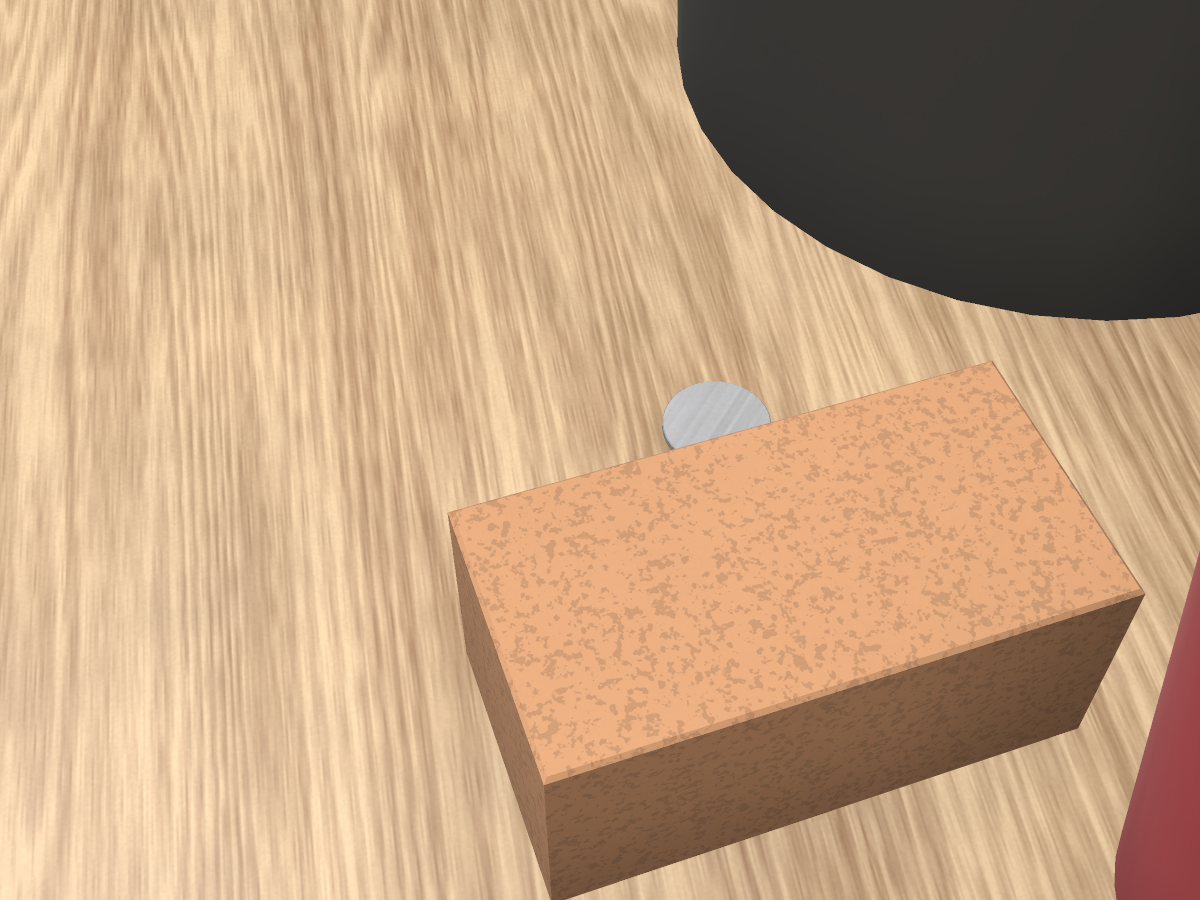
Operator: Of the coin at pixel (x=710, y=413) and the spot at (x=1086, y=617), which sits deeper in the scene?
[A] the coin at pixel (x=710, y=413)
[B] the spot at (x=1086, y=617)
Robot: A
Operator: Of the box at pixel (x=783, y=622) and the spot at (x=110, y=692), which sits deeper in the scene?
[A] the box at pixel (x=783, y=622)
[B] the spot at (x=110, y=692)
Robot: B
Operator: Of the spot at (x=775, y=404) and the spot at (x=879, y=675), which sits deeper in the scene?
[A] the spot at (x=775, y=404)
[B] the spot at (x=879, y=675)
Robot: A
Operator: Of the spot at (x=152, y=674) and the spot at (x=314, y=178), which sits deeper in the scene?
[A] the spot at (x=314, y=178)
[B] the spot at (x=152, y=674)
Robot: A
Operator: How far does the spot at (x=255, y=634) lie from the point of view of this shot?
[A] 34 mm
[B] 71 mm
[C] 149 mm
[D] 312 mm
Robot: D
